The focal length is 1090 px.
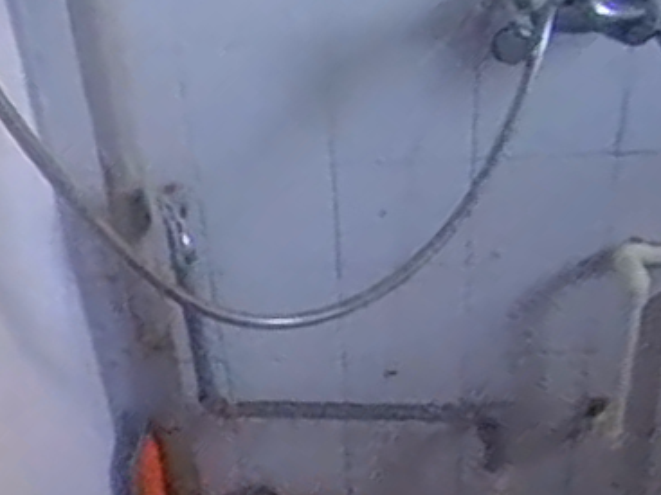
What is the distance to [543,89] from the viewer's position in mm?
1086

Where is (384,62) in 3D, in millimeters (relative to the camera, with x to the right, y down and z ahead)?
(54, -187, 1100)

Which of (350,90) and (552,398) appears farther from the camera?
(552,398)

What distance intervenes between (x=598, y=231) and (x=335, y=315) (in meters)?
0.31

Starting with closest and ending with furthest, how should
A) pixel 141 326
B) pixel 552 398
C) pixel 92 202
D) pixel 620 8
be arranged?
pixel 620 8 < pixel 92 202 < pixel 141 326 < pixel 552 398

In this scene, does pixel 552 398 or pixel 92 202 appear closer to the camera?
pixel 92 202

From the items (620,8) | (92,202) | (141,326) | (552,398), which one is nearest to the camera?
(620,8)

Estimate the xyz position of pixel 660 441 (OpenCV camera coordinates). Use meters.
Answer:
(0.420, 0.248, 1.437)

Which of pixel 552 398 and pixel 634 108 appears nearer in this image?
pixel 634 108

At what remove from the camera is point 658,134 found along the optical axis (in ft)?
3.79

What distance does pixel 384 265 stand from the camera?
121.8 centimetres

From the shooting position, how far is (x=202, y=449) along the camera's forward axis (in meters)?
1.36

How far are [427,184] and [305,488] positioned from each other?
1.600 ft

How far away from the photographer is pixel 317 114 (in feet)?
3.73

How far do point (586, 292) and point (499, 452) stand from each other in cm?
27.5

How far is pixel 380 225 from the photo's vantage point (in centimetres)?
120.4

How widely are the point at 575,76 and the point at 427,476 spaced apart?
61.4 centimetres

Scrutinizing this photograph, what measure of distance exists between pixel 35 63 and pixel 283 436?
59.5 centimetres

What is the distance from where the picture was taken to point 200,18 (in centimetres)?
106.4

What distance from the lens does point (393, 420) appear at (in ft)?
4.57

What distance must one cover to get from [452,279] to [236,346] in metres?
0.26

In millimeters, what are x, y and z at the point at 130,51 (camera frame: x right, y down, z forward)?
(-194, -191, 1045)

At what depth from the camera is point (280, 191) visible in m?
1.18
